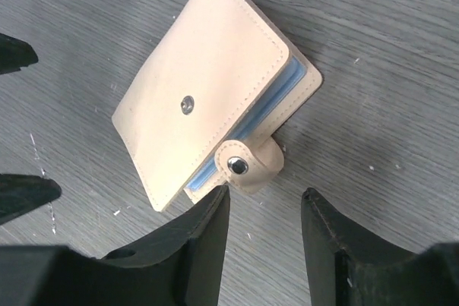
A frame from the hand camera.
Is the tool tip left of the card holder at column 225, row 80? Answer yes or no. no
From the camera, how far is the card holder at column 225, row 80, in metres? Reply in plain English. Looks like 0.144 metres.
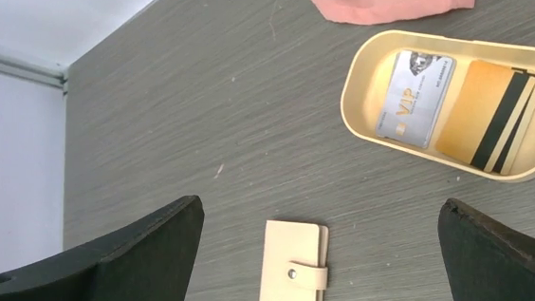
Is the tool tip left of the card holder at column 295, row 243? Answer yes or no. no
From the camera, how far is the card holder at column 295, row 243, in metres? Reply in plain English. Looks like 0.428 metres.
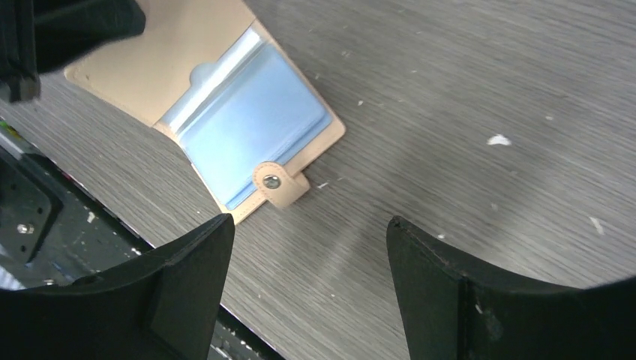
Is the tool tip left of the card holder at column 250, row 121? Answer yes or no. no
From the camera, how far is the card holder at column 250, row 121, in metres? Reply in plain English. Looks like 0.218 metres.
